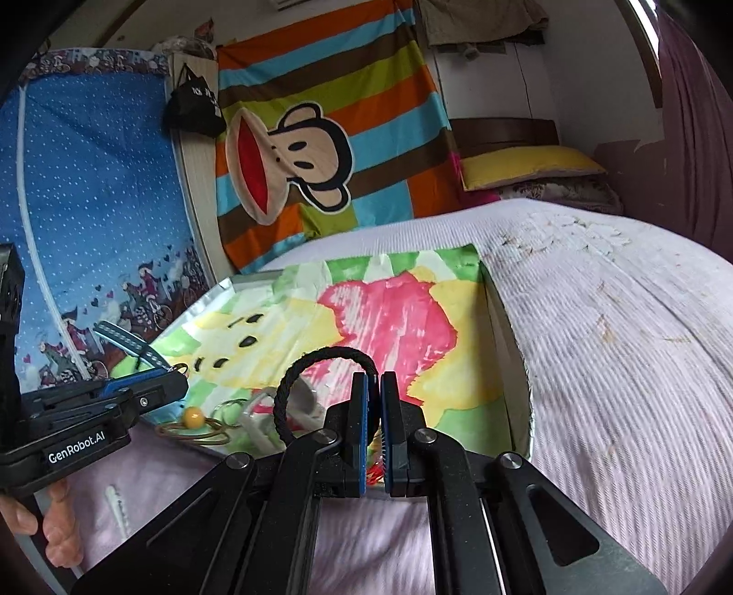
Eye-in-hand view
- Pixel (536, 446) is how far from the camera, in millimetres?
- 125 millimetres
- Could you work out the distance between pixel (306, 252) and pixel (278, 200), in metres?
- 0.893 metres
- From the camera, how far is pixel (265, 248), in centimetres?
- 126.4 centimetres
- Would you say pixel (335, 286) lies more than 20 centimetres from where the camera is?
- Yes
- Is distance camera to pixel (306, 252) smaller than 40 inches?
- Yes
